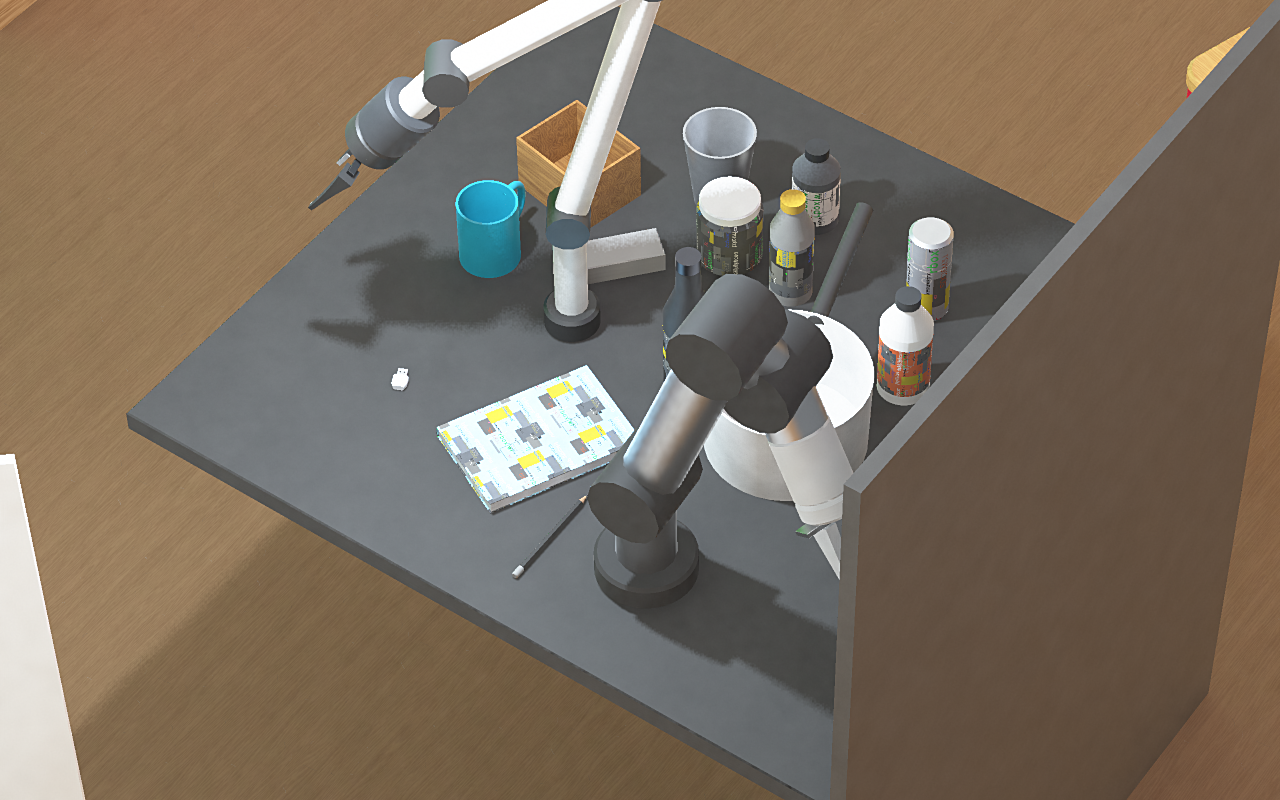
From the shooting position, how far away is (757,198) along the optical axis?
4557mm

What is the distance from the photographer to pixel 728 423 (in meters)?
4.307

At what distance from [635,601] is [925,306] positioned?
0.560 metres

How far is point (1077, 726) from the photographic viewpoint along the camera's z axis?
465.8cm

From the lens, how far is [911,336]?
4.384 m

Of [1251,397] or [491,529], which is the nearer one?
[491,529]

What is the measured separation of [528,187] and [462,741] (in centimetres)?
82.9

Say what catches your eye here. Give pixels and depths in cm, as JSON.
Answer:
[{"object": "USB stick", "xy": [400, 379], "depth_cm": 449.1}, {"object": "jar", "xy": [729, 226], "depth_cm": 454.3}]

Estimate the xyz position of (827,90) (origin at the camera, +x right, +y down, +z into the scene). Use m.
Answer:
(0.295, -0.487, 5.935)

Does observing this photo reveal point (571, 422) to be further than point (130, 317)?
No

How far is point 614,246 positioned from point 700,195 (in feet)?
0.421

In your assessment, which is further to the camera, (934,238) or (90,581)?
(90,581)

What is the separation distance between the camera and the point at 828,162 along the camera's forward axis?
4593 mm

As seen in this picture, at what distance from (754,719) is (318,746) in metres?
1.092

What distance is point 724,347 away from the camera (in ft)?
12.713

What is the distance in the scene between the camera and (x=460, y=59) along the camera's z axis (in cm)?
417.5

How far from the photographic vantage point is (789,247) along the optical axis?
4.501 m

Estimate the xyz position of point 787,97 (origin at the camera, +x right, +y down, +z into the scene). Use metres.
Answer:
(0.189, -0.387, 4.822)
